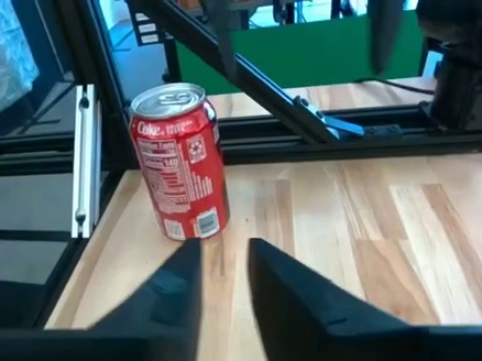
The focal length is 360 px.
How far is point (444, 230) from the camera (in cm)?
27.7
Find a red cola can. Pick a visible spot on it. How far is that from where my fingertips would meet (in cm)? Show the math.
Where the fingertips would meet: at (233, 258), depth ≈ 10.9 cm
Red cola can: at (179, 160), depth ≈ 25.2 cm
Forward = object depth - fingertip depth = 25.2 - 10.9 = 14.3 cm
Right of the fingertips ≈ -2.4 cm
Down from the fingertips ≈ -4.4 cm
Total distance = √(forward² + right² + down²) = √(14.3² + (-2.4)² + (-4.4)²) = 15.2 cm
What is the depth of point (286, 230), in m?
0.306
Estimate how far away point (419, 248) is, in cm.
26.8
